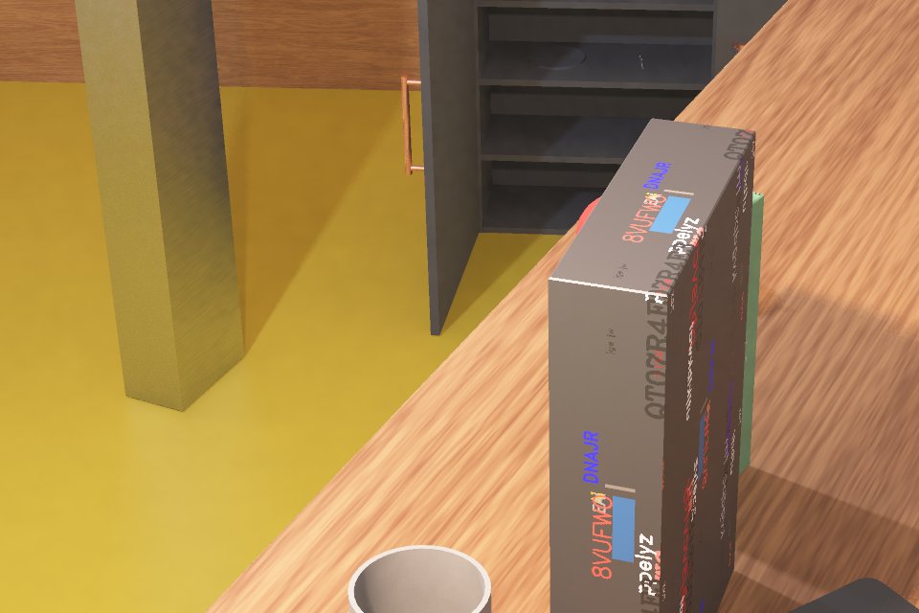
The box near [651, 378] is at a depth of 1.0 m.
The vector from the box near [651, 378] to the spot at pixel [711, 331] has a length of 0.1 m.
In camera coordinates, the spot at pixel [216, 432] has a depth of 2.9 m.
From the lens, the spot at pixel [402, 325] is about 3.2 m away.
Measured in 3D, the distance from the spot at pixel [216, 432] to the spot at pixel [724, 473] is 1.9 m.
